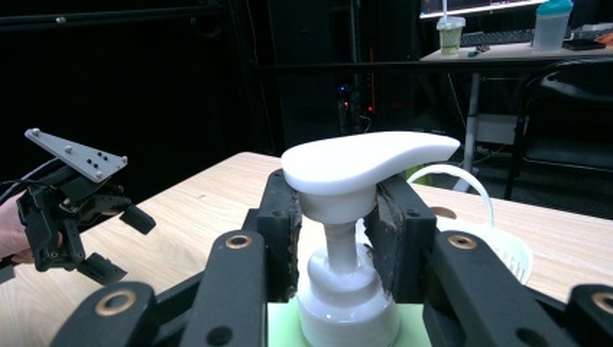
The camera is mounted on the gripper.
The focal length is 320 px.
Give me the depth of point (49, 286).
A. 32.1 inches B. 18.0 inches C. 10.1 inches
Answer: B.
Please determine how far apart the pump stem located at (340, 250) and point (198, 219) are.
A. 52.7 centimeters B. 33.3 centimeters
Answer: A.
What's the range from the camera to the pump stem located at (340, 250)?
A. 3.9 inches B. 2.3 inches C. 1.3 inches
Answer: A.
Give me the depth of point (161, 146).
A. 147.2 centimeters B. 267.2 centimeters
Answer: A.
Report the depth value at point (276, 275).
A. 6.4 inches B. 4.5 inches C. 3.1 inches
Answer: C.
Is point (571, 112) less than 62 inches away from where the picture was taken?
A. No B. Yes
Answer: B.
